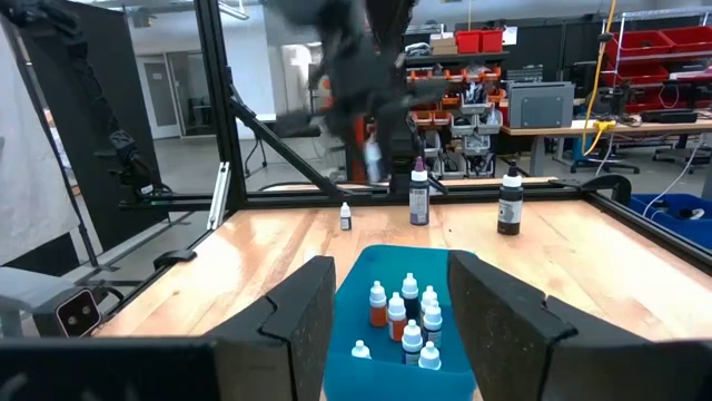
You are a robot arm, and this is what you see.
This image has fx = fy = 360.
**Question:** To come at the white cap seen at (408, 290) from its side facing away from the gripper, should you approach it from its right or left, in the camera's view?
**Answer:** right

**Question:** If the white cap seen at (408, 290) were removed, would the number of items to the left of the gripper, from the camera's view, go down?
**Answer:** no

